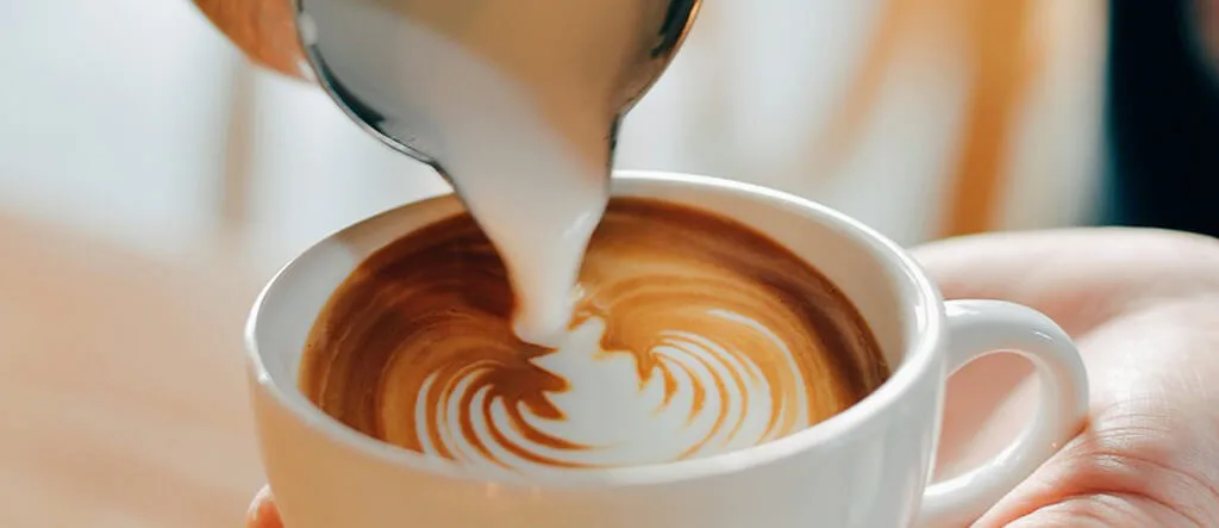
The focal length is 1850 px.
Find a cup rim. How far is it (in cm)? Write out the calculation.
Location: (682, 469)
Edges: (277, 405), (942, 331)
Size in the image = √((942 - 277)² + (405 - 331)²) = 669 px
Actual size ≈ 9.6 cm
Distance from the camera = focal length × actual size / size in the image = 1850 × 9.6 / 669 = 26.5 cm
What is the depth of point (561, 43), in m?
0.328
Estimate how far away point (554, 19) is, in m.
0.327
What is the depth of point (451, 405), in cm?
30.4
